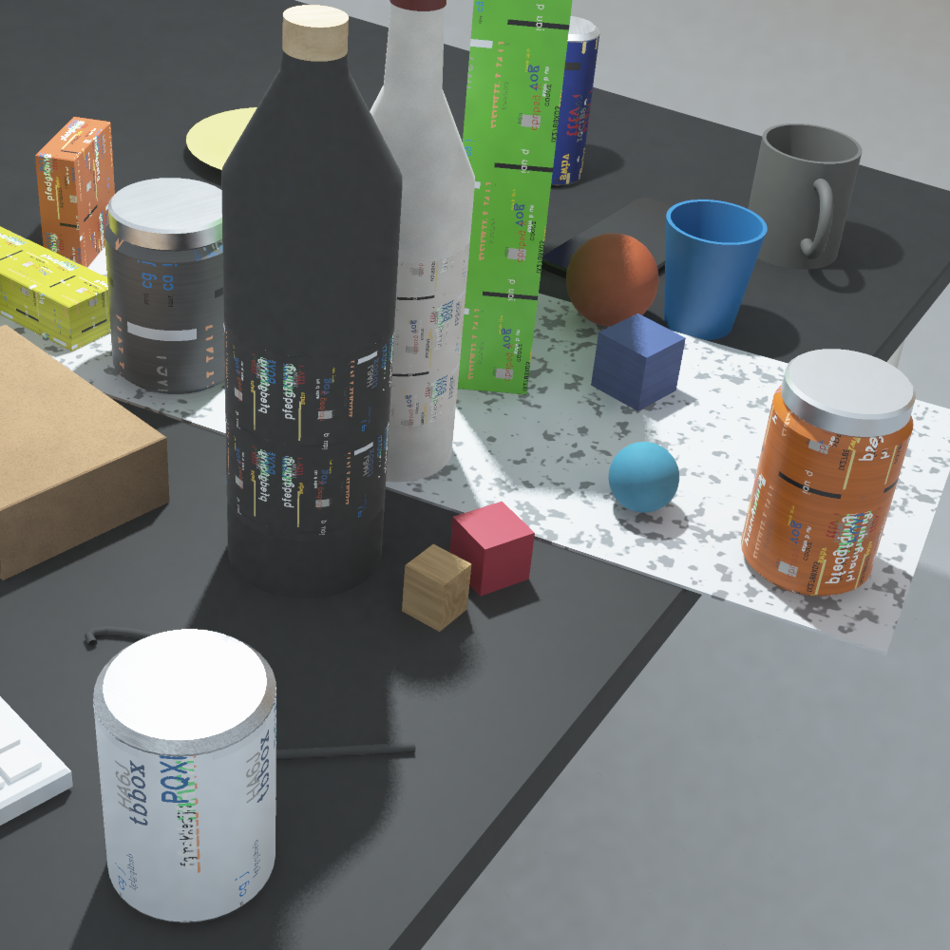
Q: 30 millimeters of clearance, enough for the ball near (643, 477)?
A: No.
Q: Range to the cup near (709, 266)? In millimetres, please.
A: 1079 millimeters.
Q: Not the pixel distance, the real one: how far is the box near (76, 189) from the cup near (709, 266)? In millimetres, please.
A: 448 millimeters.
